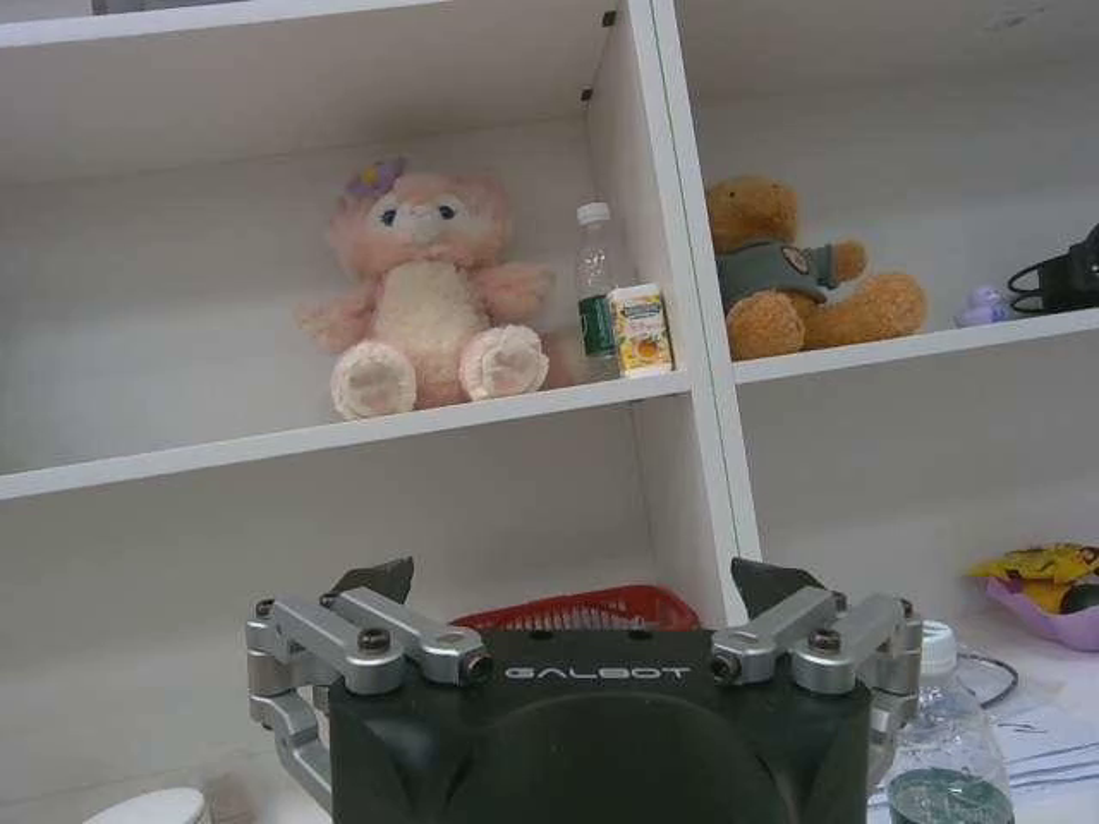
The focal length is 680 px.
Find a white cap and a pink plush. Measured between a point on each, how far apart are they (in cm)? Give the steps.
White cap: at (940, 648), depth: about 35.5 cm
Pink plush: at (430, 333), depth: about 62.6 cm
Difference across the image: about 37.3 cm
Depth difference = 62.6 - 35.5 = 27.1 cm
Distance = sqrt(difference across the image^2 + depth difference^2) = sqrt(37.3^2 + 27.1^2) = 46.1 cm
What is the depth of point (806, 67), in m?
0.752
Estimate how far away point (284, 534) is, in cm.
75.8
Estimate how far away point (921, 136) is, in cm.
82.7
